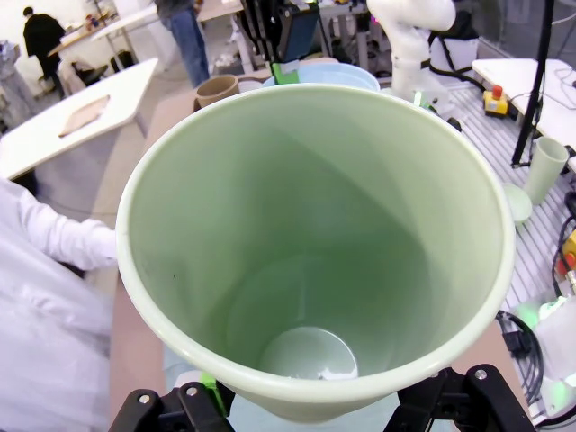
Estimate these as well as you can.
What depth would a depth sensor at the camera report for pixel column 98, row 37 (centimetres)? 263 cm
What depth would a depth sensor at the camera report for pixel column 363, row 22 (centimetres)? 205 cm
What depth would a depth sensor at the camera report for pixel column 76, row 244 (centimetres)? 50 cm
